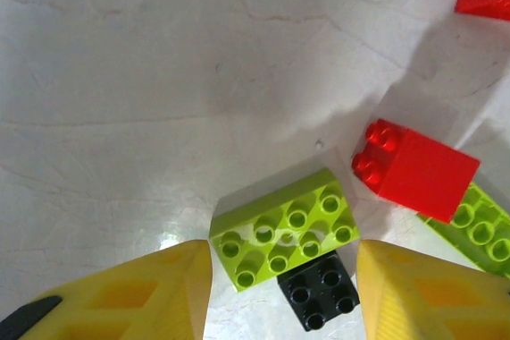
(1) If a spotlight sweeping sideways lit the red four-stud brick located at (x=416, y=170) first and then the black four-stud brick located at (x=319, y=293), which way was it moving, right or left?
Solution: left
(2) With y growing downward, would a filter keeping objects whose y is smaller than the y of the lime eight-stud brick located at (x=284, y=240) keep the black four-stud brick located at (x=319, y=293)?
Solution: no
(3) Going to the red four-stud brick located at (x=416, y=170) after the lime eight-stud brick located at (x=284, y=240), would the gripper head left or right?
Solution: right
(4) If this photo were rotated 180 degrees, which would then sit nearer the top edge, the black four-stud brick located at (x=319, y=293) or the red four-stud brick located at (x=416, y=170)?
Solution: the black four-stud brick
